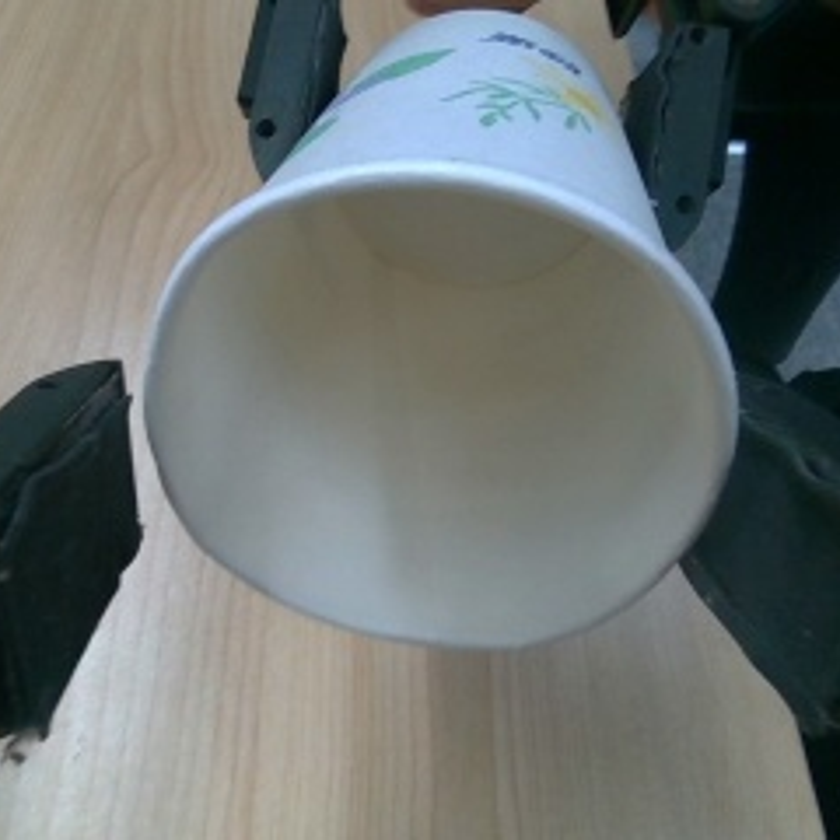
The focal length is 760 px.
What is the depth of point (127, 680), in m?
0.217
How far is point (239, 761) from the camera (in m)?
0.208
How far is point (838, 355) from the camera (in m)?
1.041
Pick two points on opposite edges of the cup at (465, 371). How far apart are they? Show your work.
True size ≈ 6.1 cm
Opposite edges: (270, 183), (671, 570)
Size in pixels = √((671 − 270)² + (570 − 183)²) = 557 px
